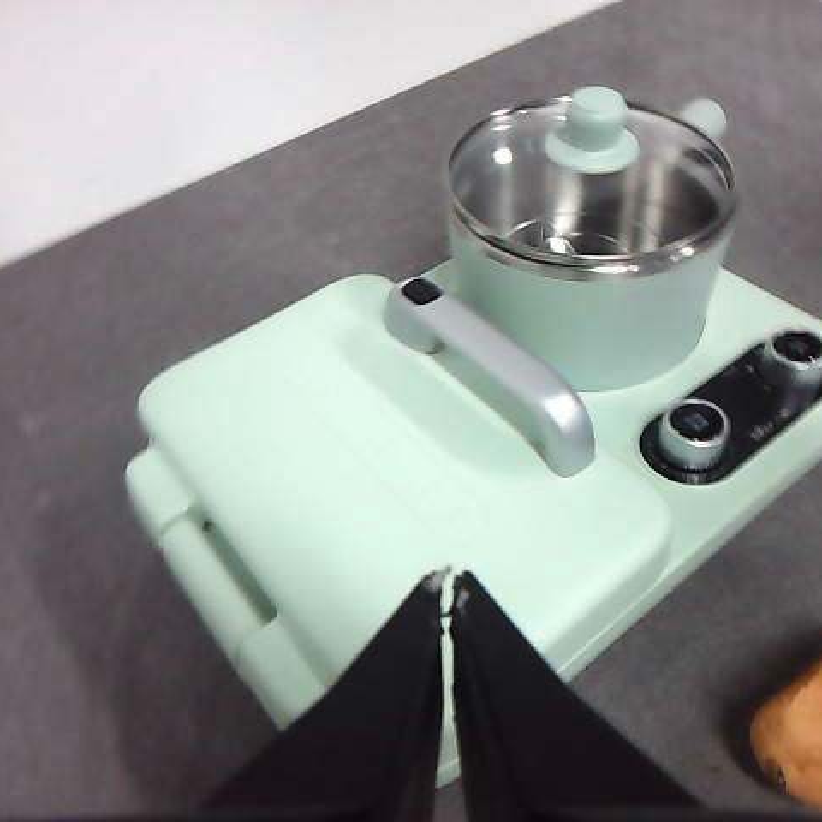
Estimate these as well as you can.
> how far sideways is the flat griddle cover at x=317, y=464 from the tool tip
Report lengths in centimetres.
6.4 cm left.
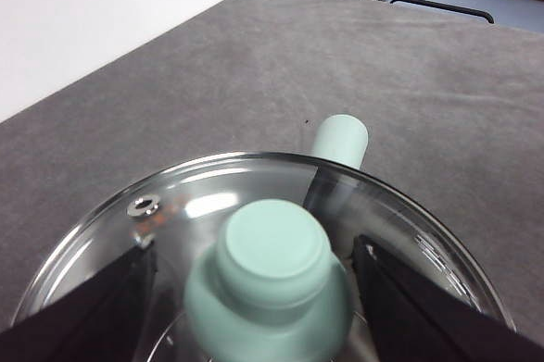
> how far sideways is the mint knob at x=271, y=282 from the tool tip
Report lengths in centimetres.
0.3 cm right.
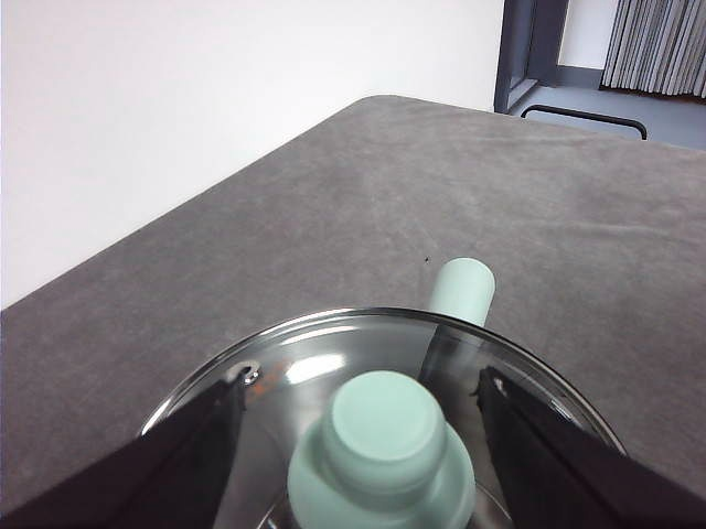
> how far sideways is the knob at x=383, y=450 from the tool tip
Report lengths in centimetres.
0.4 cm right.
